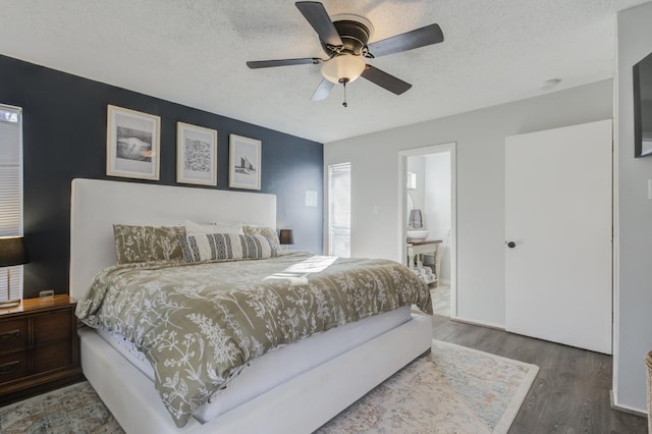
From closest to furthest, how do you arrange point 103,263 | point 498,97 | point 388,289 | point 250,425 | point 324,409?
point 250,425 → point 324,409 → point 388,289 → point 103,263 → point 498,97

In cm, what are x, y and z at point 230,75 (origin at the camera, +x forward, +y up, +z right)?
(288, 129, -87)

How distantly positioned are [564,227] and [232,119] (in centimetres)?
393

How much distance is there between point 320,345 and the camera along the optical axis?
1.88 metres

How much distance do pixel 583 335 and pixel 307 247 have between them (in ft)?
11.5

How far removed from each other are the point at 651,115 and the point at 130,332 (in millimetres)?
3126

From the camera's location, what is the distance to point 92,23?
2125mm

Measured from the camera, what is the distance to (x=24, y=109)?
2.62 meters

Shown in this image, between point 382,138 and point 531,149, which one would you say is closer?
point 531,149

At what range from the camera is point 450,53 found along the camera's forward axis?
8.20ft

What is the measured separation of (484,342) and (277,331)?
2.48 metres

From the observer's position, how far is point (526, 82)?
119 inches

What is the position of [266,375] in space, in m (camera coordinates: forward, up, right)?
(1.58, -0.80, -0.30)

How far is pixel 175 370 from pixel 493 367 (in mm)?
2430

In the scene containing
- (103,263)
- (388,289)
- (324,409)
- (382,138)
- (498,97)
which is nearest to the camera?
(324,409)

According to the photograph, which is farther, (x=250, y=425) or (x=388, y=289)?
(x=388, y=289)

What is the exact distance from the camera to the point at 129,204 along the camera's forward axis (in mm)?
3053

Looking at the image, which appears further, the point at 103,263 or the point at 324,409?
the point at 103,263

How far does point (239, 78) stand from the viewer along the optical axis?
116 inches

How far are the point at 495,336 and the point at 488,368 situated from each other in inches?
33.8

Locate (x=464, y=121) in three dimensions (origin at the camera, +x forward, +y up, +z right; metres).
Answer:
(3.86, 1.17, 1.69)

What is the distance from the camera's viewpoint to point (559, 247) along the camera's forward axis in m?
3.08

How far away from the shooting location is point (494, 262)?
3602mm
